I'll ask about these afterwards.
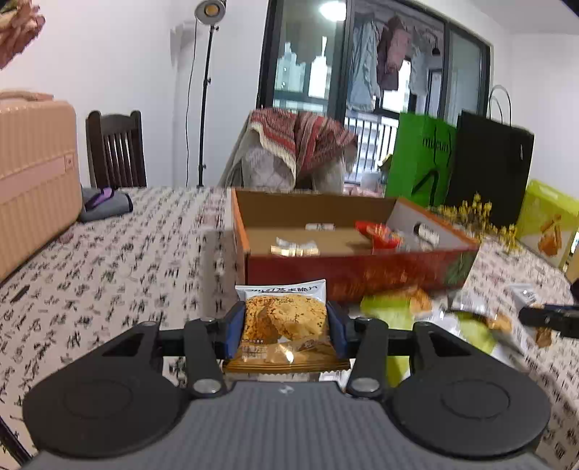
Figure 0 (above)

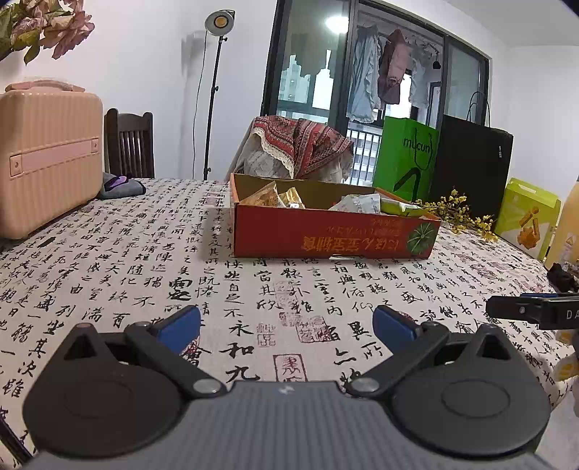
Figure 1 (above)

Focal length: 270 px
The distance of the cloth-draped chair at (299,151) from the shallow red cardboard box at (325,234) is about 38.2 in.
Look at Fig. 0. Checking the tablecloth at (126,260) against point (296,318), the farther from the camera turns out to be the tablecloth at (126,260).
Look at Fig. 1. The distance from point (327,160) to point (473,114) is 88.5 in.
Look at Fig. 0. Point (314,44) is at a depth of 68.8 in.
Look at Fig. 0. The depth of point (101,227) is 15.8 in.
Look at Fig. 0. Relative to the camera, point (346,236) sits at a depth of 18.7 in.
